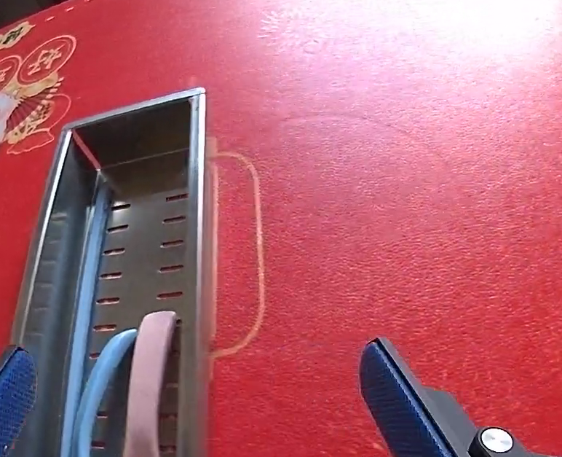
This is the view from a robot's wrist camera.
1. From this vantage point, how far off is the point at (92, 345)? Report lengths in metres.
About 0.215 m.
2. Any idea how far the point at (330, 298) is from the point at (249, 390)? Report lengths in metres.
About 0.057 m.
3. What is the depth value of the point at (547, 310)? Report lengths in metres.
About 0.189 m.
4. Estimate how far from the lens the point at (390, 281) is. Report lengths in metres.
About 0.213 m.
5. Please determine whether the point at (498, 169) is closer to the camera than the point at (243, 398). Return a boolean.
False
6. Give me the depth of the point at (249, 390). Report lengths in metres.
About 0.194 m.
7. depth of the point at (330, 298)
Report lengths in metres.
About 0.213 m.
